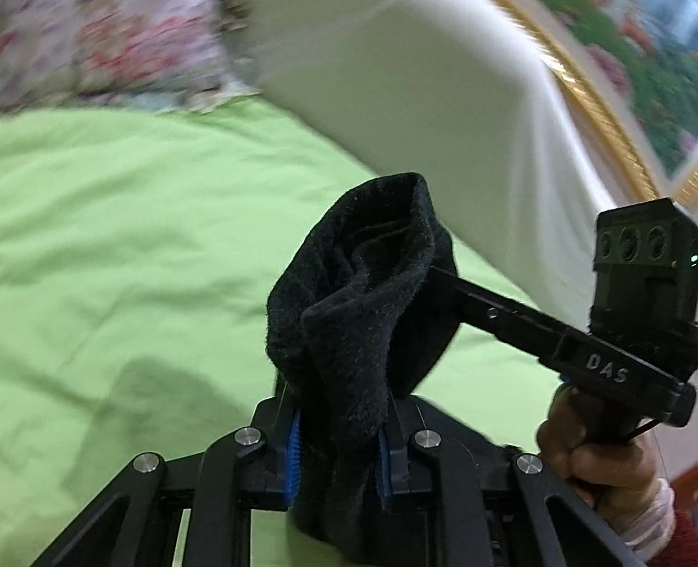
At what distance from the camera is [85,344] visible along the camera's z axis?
0.16 m

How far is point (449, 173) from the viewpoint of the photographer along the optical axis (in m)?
0.57

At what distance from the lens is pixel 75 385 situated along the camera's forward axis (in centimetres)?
14.6

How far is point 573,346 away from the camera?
0.347ft

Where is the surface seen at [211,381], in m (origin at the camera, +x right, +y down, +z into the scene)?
(-0.094, 0.067, 0.211)

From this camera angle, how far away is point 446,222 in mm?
613

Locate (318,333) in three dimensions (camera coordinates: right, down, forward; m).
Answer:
(-0.007, 0.012, 0.082)

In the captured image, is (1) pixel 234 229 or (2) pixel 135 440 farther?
(1) pixel 234 229

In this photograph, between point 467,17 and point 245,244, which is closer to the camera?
point 245,244

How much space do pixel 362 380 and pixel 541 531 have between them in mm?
58

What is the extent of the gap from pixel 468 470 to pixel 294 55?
57.3 centimetres

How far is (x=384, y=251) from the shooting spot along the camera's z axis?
10.6cm

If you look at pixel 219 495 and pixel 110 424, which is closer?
pixel 219 495

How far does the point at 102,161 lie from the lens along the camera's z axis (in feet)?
0.80

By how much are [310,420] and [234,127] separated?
1.400 feet

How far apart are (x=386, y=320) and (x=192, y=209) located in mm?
265

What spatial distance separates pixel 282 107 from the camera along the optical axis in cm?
50.2

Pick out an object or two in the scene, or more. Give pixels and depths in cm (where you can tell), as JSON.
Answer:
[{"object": "green bed", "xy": [71, 224], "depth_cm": 19.4}, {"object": "black pants", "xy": [362, 301]}]
